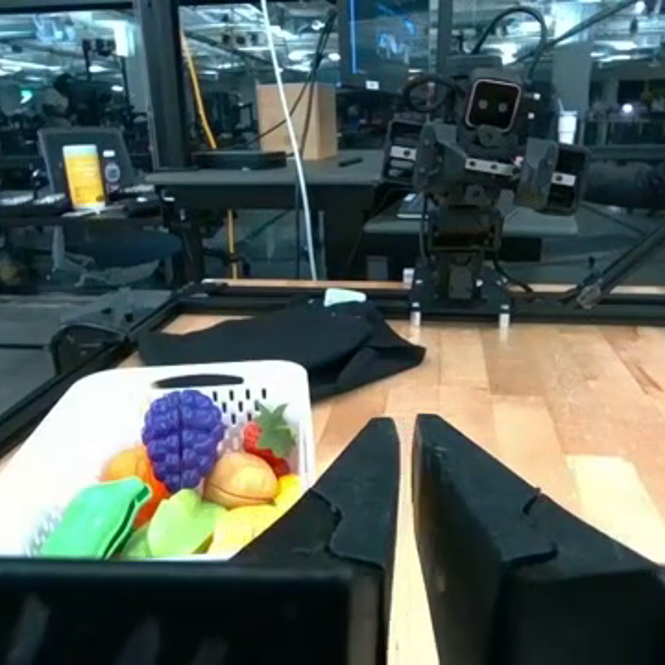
Q1. How far is the produce at (183, 433) from where the picture was taken? Round it. Spell it out.
A1. thirty-seven centimetres

Q2. Please work out how wide the produce at (183, 433) is. Round it. Spell it out.
A2. five centimetres

Q3. What's the camera's distance to the red toy strawberry? Round it. Spell it out.
A3. thirty-nine centimetres

